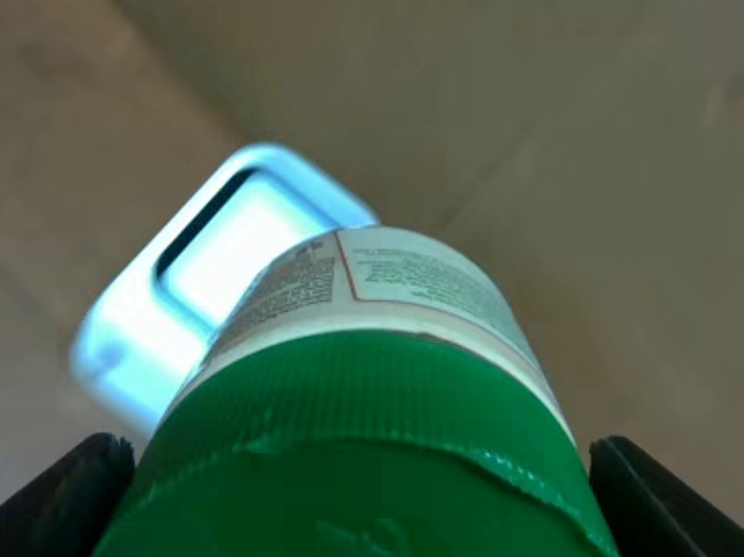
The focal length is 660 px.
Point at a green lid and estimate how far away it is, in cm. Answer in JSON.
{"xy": [361, 470], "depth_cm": 6.9}
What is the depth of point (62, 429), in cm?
30.0
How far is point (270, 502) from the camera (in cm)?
6.9
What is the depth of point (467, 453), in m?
0.07
